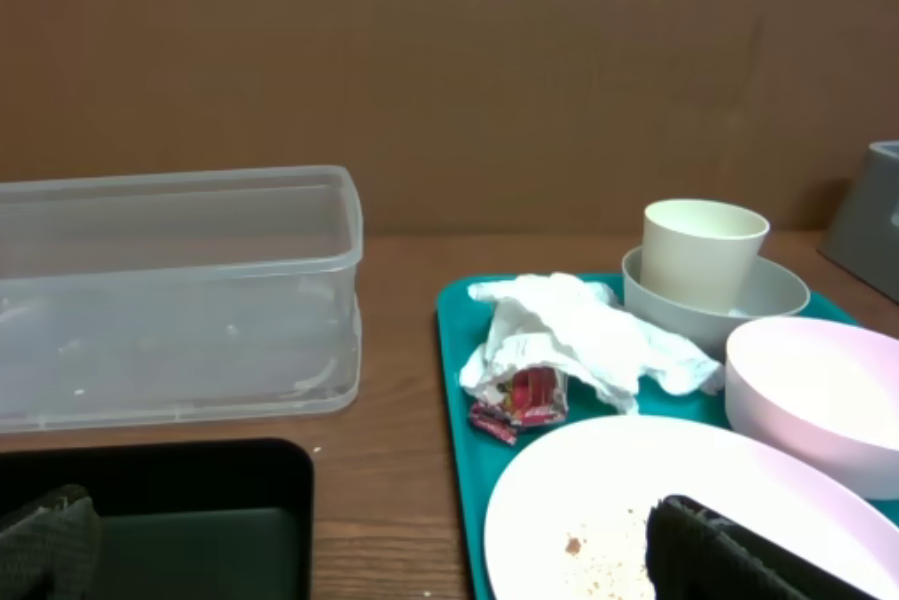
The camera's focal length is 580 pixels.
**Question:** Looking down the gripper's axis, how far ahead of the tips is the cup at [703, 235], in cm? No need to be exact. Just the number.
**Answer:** 29

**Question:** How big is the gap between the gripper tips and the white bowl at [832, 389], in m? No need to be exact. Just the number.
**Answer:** 0.37

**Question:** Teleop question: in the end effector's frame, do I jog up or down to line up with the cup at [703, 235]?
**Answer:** down

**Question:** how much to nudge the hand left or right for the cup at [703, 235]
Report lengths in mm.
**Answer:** right: 214

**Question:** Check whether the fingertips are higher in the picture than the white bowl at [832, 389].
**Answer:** no

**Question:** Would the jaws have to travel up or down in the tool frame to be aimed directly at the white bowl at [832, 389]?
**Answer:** down

